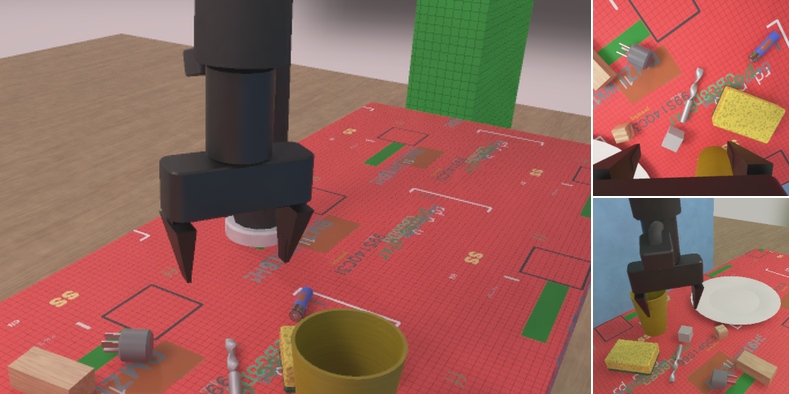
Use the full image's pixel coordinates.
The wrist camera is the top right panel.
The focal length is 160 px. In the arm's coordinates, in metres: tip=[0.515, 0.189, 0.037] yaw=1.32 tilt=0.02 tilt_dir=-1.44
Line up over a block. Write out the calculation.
Block: pixel (673, 139)
Spot straight below the gripper: (688, 107)
Offset right in the picture ≈ -0.026 m
Offset up in the picture ≈ -0.047 m
Picture right, in the arm's axes = (cos(yaw), sin(yaw)) = (cos(1.32), sin(1.32)) = (0.248, 0.969)
Picture up, in the arm's axes = (-sin(yaw), cos(yaw)) = (-0.969, 0.248)
Move = offset right × picture right + offset up × picture up = -0.026 × (0.248, 0.969) + (-0.047) × (-0.969, 0.248) = (0.039, -0.037) m
Target = tip + move = (0.515, 0.189) + (0.039, -0.037) = (0.554, 0.152) m
Length of the move = √(0.039² + (-0.037)²) = 0.054 m
Lined up before moving (within 0.02 m)? 0.054 ≥ 0.02, so no
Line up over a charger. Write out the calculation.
Charger: pixel (637, 55)
Spot straight below the gripper: (688, 107)
Offset right in the picture ≈ -0.067 m
Offset up in the picture ≈ 0.086 m
Picture right, in the arm's axes = (cos(yaw), sin(yaw)) = (cos(1.32), sin(1.32)) = (0.248, 0.969)
Picture up, in the arm's axes = (-sin(yaw), cos(yaw)) = (-0.969, 0.248)
Move = offset right × picture right + offset up × picture up = -0.067 × (0.248, 0.969) + 0.086 × (-0.969, 0.248) = (-0.100, -0.044) m
Target = tip + move = (0.515, 0.189) + (-0.100, -0.044) = (0.415, 0.145) m
Length of the move = √((-0.100)² + (-0.044)²) = 0.109 m
Lined up before moving (within 0.02 m)? 0.109 ≥ 0.02, so no
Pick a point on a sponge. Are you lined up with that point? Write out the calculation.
Sponge: pixel (747, 114)
Spot straight below the gripper: (688, 107)
Offset right in the picture ≈ 0.091 m
Offset up in the picture ≈ -0.007 m
Picture right, in the arm's axes = (cos(yaw), sin(yaw)) = (cos(1.32), sin(1.32)) = (0.248, 0.969)
Picture up, in the arm's axes = (-sin(yaw), cos(yaw)) = (-0.969, 0.248)
Move = offset right × picture right + offset up × picture up = 0.091 × (0.248, 0.969) + (-0.007) × (-0.969, 0.248) = (0.029, 0.086) m
Target = tip + move = (0.515, 0.189) + (0.029, 0.086) = (0.544, 0.275) m
Length of the move = √(0.029² + 0.086²) = 0.091 m
Lined up (within 0.02 m)? 0.091 ≥ 0.02, so no
